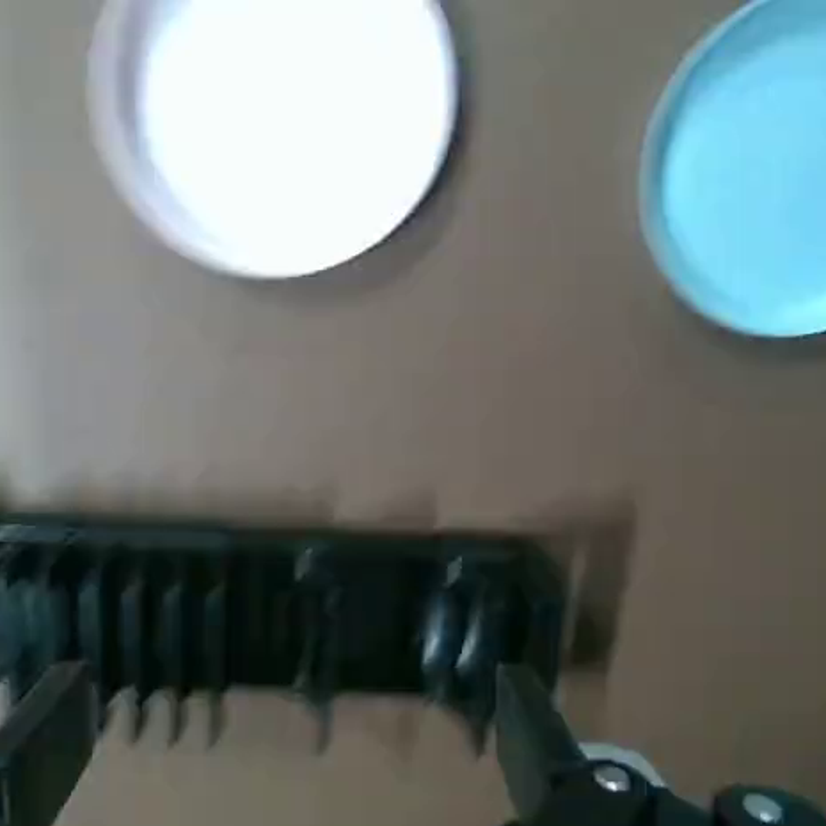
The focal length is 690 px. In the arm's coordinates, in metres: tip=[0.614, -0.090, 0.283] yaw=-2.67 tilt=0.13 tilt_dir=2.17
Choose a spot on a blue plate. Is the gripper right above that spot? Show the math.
Blue plate: pixel (778, 169)
Spot straight below the gripper: (316, 410)
Offset right in the picture ≈ 0.267 m
Offset up in the picture ≈ 0.138 m
Picture right, in the arm's axes = (cos(yaw), sin(yaw)) = (cos(-2.67), sin(-2.67)) = (-0.891, -0.454)
Picture up, in the arm's axes = (-sin(yaw), cos(yaw)) = (0.454, -0.891)
Move = offset right × picture right + offset up × picture up = 0.267 × (-0.891, -0.454) + 0.138 × (0.454, -0.891) = (-0.175, -0.244) m
Target = tip + move = (0.614, -0.090) + (-0.175, -0.244) = (0.439, -0.334) m
Length of the move = √((-0.175)² + (-0.244)²) = 0.300 m
Lined up (within 0.02 m)? 0.300 ≥ 0.02, so no
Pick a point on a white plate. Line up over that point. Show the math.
White plate: pixel (277, 125)
Spot straight below the gripper: (316, 410)
Offset right in the picture ≈ -0.017 m
Offset up in the picture ≈ 0.164 m
Picture right, in the arm's axes = (cos(yaw), sin(yaw)) = (cos(-2.67), sin(-2.67)) = (-0.891, -0.454)
Picture up, in the arm's axes = (-sin(yaw), cos(yaw)) = (0.454, -0.891)
Move = offset right × picture right + offset up × picture up = -0.017 × (-0.891, -0.454) + 0.164 × (0.454, -0.891) = (0.090, -0.138) m
Target = tip + move = (0.614, -0.090) + (0.090, -0.138) = (0.704, -0.228) m
Length of the move = √(0.090² + (-0.138)²) = 0.165 m
Lined up already (within 0.02 m)? 0.165 ≥ 0.02, so no
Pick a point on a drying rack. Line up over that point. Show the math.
Drying rack: pixel (230, 615)
Spot straight below the gripper: (316, 410)
Offset right in the picture ≈ -0.056 m
Offset up in the picture ≈ -0.126 m
Picture right, in the arm's axes = (cos(yaw), sin(yaw)) = (cos(-2.67), sin(-2.67)) = (-0.891, -0.454)
Picture up, in the arm's axes = (-sin(yaw), cos(yaw)) = (0.454, -0.891)
Move = offset right × picture right + offset up × picture up = -0.056 × (-0.891, -0.454) + (-0.126) × (0.454, -0.891) = (-0.007, 0.138) m
Target = tip + move = (0.614, -0.090) + (-0.007, 0.138) = (0.607, 0.048) m
Length of the move = √((-0.007)² + 0.138²) = 0.138 m
Lined up already (within 0.02 m)? 0.138 ≥ 0.02, so no
